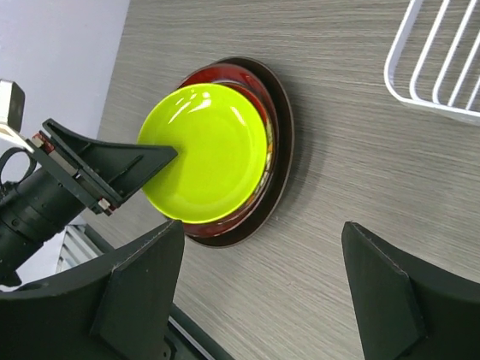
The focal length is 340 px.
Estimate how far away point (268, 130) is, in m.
0.33
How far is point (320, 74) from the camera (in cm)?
34.7
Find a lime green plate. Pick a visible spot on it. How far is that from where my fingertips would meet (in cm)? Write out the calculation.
Where the fingertips would meet: at (261, 230), depth ≈ 14.9 cm
Lime green plate: at (208, 121), depth ≈ 37.1 cm
Forward = object depth − fingertip depth = 37.1 − 14.9 = 22.2 cm
Right of the fingertips ≈ -6.2 cm
Down from the fingertips ≈ -9.4 cm
Distance = √(forward² + right² + down²) = √(22.2² + (-6.2)² + (-9.4)²) = 24.9 cm
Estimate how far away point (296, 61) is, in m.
0.37
